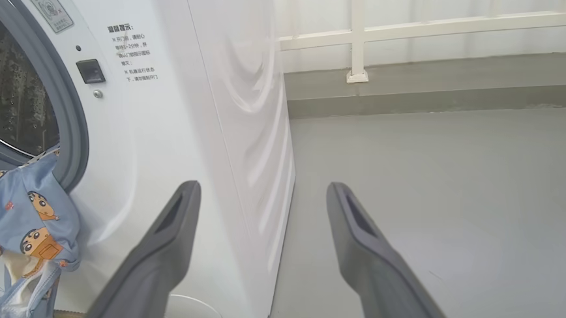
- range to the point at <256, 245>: 46 cm.
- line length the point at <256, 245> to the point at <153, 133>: 25 cm.
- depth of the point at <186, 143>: 28 cm.
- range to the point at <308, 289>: 57 cm.
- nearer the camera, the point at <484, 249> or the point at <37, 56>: The point at <37, 56>.
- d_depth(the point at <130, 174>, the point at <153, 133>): 4 cm.
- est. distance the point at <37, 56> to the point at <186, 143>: 16 cm.
